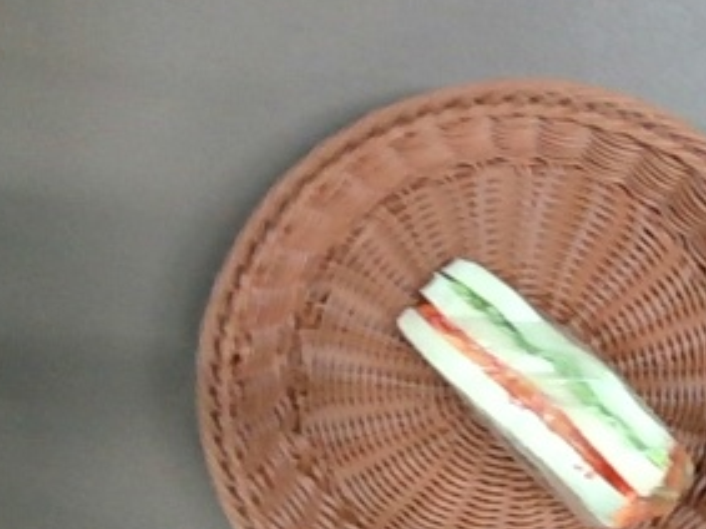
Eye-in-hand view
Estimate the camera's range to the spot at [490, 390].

The depth is 42.2 cm.

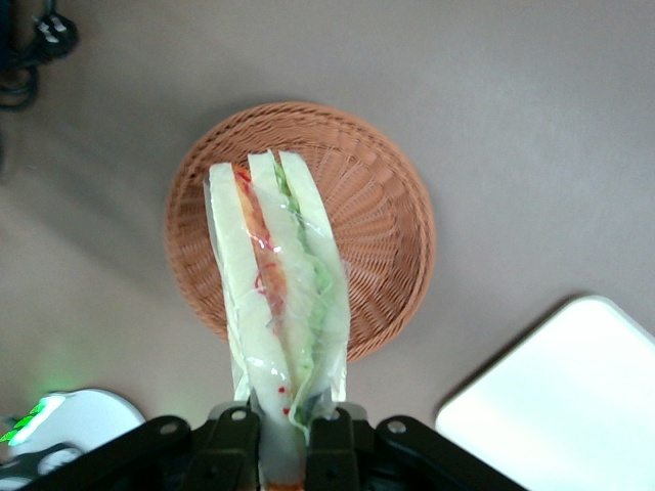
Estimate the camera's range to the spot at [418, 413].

The depth is 53.7 cm.

